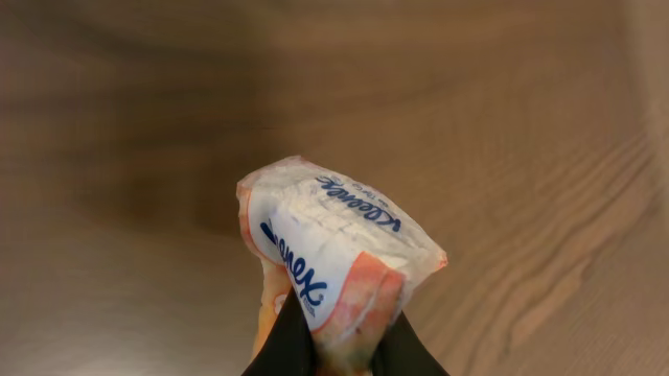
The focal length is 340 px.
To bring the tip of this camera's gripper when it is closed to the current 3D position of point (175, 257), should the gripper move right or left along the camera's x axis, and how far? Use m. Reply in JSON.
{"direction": "left", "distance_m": 0.069}

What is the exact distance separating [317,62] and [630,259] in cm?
37.5

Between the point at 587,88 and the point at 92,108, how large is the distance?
0.38 metres

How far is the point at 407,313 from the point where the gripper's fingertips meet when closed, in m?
0.13

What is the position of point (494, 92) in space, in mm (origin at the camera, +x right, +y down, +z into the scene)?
(122, -70, 251)

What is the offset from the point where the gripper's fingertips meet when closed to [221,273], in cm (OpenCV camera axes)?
(-5.1, 0.5, 6.2)

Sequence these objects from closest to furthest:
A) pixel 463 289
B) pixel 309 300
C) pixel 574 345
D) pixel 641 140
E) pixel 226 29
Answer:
1. pixel 309 300
2. pixel 226 29
3. pixel 463 289
4. pixel 574 345
5. pixel 641 140

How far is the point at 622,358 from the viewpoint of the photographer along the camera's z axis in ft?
1.06

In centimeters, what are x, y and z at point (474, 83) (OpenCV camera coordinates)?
(10.2, -7.4, 24.1)

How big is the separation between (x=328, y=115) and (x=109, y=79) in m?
0.10

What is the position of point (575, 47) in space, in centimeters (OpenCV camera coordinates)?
(22.1, -12.6, 30.4)

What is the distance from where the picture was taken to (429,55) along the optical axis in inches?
8.71

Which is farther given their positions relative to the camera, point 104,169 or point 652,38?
point 652,38

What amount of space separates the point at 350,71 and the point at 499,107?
12.9cm

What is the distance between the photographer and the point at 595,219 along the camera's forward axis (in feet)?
1.02

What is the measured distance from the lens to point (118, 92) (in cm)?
14.0

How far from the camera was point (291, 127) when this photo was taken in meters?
0.17

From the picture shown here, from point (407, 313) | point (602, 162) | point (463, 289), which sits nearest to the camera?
point (407, 313)

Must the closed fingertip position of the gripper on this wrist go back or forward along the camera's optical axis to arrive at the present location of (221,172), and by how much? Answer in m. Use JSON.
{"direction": "forward", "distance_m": 0.064}

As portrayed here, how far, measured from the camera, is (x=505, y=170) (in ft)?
0.83

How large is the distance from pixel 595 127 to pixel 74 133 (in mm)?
396

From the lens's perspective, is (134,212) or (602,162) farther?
(602,162)

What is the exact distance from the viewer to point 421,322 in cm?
21.2

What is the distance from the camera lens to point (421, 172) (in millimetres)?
216

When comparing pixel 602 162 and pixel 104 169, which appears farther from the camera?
pixel 602 162

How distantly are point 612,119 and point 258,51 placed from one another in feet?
1.16

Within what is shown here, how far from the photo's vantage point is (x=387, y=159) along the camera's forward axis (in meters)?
0.20
